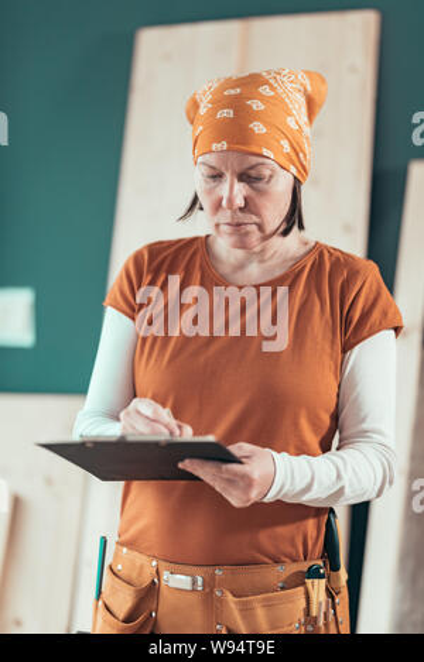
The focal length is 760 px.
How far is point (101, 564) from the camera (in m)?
1.26
